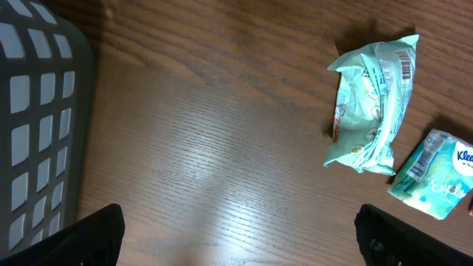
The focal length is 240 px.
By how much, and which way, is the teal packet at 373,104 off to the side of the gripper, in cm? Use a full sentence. Lining my fingers up with the teal packet at 373,104 takes a sideways move of 11.0 centimeters to the right.
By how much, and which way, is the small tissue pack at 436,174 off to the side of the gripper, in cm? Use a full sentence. Lining my fingers up with the small tissue pack at 436,174 takes a sideways move of 17.7 centimeters to the right.
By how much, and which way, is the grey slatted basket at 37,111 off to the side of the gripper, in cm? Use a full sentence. Lining my fingers up with the grey slatted basket at 37,111 takes a sideways move of 13.5 centimeters to the left.
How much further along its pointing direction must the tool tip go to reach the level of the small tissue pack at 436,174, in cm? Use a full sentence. Looking down the gripper's axis, the fingertips are behind the small tissue pack at 436,174 by 10.4 centimeters.
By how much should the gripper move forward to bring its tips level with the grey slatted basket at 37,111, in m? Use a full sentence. The axial distance from the jaws to the grey slatted basket at 37,111 is 0.079 meters.
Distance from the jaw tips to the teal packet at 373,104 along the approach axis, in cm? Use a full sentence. Along the gripper's pointing direction, the teal packet at 373,104 lies ahead of the fingertips by 11.3 centimeters.
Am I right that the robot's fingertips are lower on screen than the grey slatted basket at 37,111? Yes.
